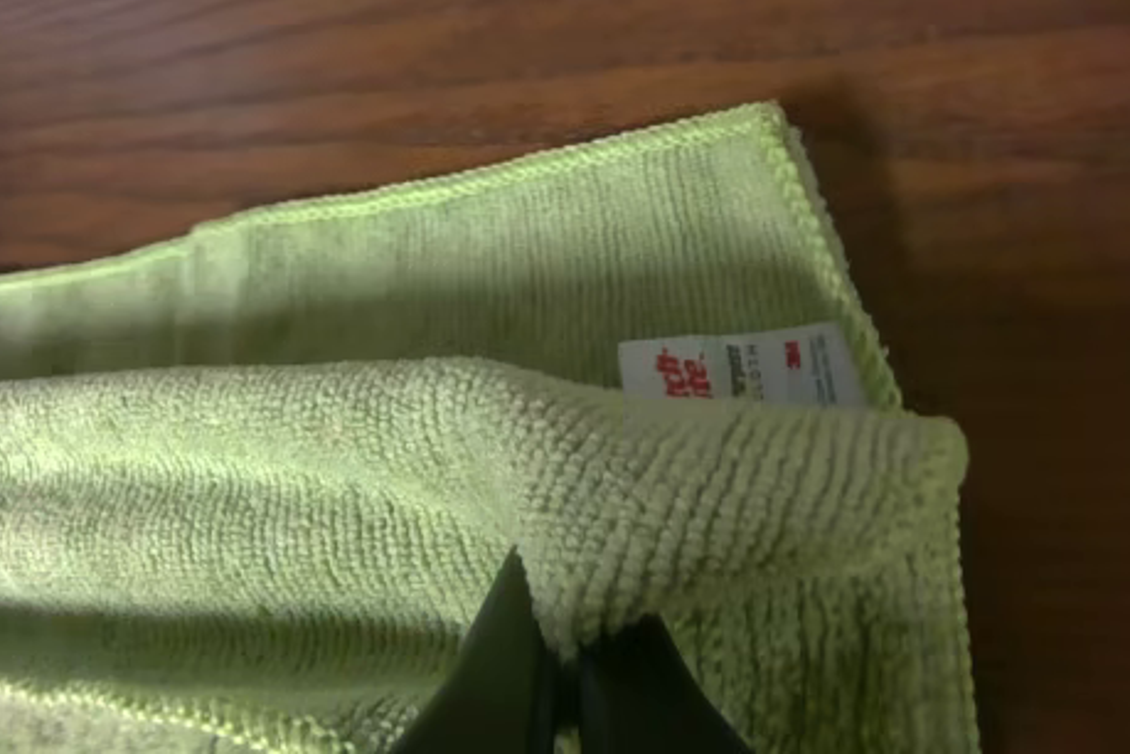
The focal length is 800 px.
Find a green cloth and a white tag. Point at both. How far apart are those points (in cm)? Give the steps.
Green cloth: at (173, 469), depth ≈ 15.8 cm
White tag: at (791, 363), depth ≈ 12.2 cm
Offset across the image ≈ 11.5 cm
Depth offset = 15.8 − 12.2 = 3.6 cm
Distance = √(offset across the image² + depth offset²) = √(11.5² + 3.6²) = 12.1 cm
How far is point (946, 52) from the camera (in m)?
0.126
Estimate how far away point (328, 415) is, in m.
0.135
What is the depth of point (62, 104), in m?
0.229
